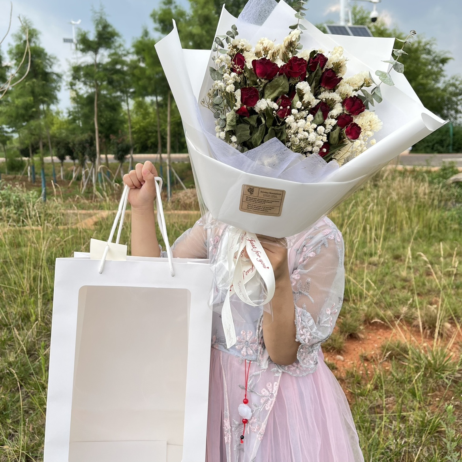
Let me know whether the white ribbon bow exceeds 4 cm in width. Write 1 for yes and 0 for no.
1
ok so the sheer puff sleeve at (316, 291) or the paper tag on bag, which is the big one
The sheer puff sleeve.
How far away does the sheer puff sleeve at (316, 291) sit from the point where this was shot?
111.3 cm.
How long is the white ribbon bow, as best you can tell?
19.3 cm.
